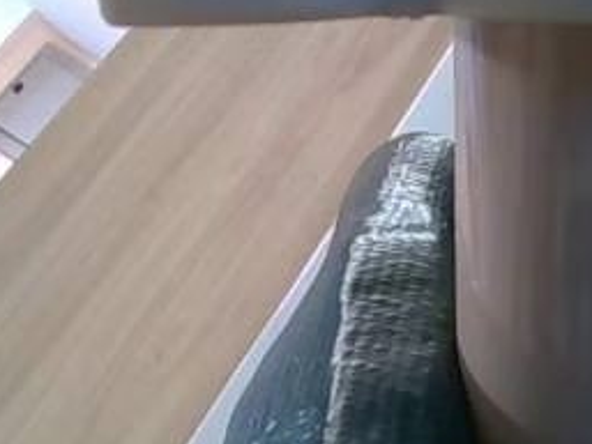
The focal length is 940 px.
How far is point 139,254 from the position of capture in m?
0.973

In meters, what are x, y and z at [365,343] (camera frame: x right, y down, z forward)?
(0.005, 0.008, 0.062)

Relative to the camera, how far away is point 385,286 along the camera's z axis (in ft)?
0.216

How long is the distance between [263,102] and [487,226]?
3.171 feet

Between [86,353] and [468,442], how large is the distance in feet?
3.030

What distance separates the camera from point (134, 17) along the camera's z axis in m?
0.063

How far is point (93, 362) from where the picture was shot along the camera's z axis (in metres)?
0.950

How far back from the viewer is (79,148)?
0.996 meters

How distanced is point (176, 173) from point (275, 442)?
944mm

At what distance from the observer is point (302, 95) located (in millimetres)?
1018

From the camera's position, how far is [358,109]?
1.014m

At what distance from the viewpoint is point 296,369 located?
0.209 ft

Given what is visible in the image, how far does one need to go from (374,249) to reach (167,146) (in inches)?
37.19

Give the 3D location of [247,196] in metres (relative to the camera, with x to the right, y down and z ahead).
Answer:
(-0.048, -0.028, 0.989)

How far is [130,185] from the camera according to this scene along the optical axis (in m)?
0.989

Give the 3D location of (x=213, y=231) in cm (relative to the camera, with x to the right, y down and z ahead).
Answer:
(-8.3, 0.8, 98.0)
